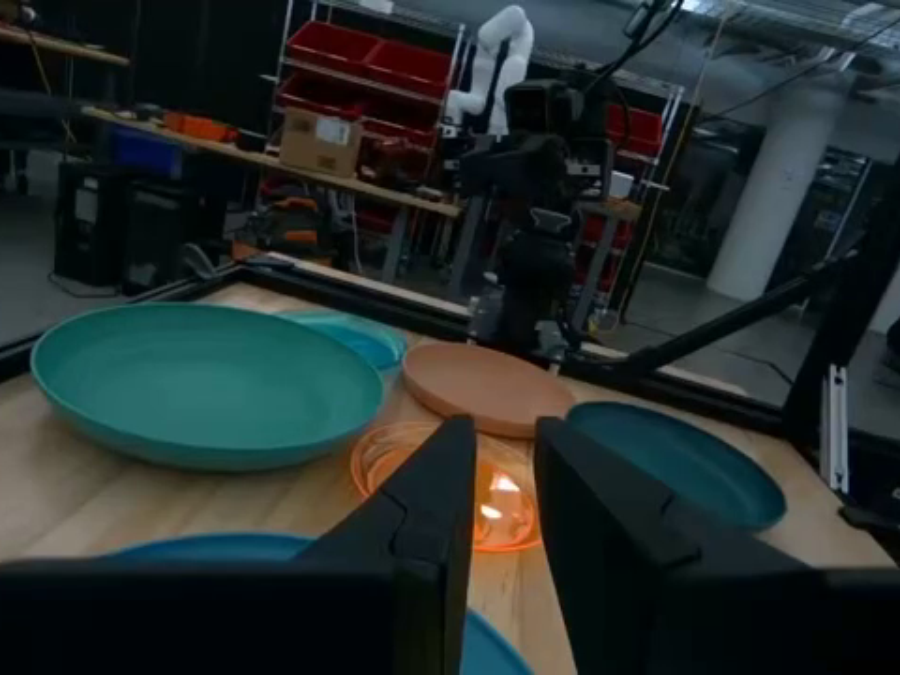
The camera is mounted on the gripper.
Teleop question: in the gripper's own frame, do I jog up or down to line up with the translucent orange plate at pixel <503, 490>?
Down.
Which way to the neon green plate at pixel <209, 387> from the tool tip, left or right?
Left.
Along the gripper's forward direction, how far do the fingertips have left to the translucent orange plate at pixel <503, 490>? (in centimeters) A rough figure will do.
31 cm.
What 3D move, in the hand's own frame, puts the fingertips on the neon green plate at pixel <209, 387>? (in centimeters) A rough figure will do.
Left by 22 cm, down by 15 cm, forward by 36 cm.
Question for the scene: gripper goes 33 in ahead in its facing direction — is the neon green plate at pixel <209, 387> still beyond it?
Nope.
